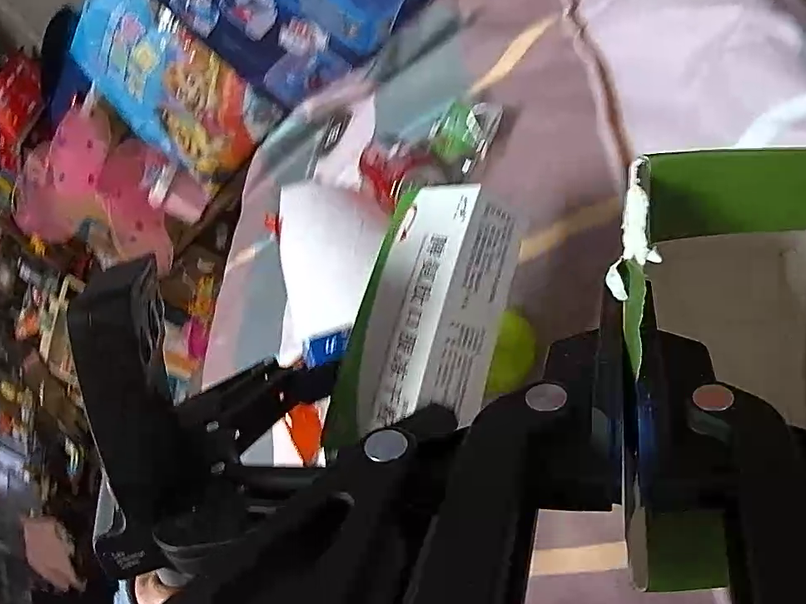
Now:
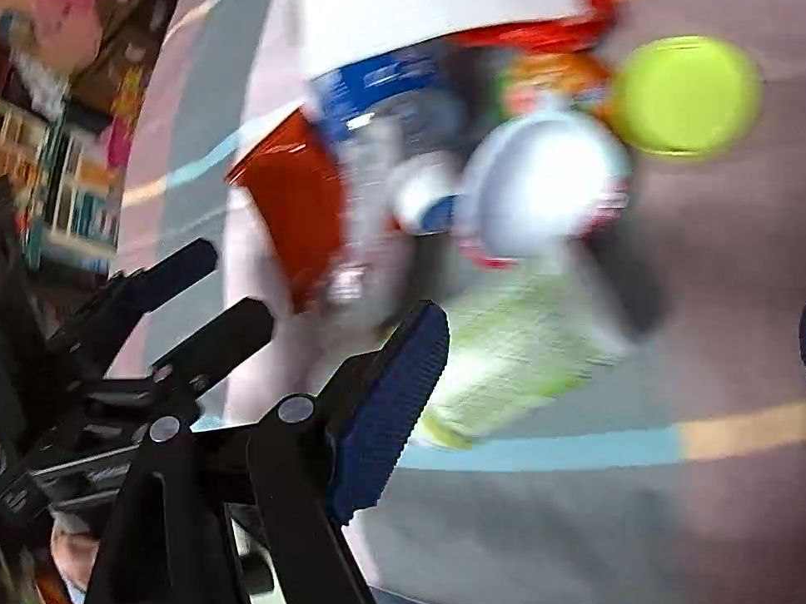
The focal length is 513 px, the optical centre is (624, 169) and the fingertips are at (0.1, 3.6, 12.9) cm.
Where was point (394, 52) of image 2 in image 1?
[339, 332]
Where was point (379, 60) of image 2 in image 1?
[331, 337]
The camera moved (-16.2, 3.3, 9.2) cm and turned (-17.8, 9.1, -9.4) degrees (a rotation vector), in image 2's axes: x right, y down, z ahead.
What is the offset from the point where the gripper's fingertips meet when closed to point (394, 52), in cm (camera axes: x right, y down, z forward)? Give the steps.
Same point in image 1: (339, 332)
Lens distortion: too large to triangulate
Depth by eye ≈ 19.6 cm
Right of the camera ≈ -9.7 cm
Down from the camera ≈ -4.9 cm
Offset = (right, down, depth) − fingertips = (-9.7, -4.9, 19.6) − (0.1, 3.6, 12.9) = (-9.8, -8.5, 6.7) cm
Between the fingers? no
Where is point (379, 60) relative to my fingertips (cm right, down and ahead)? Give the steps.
Same point in image 1: (331, 337)
Lens distortion: too large to triangulate
Depth by eye ≈ 19.4 cm
Right of the camera ≈ -10.3 cm
Down from the camera ≈ -4.6 cm
Offset = (right, down, depth) − fingertips = (-10.3, -4.6, 19.4) − (0.1, 3.6, 12.9) = (-10.4, -8.2, 6.5) cm
Between the fingers? no
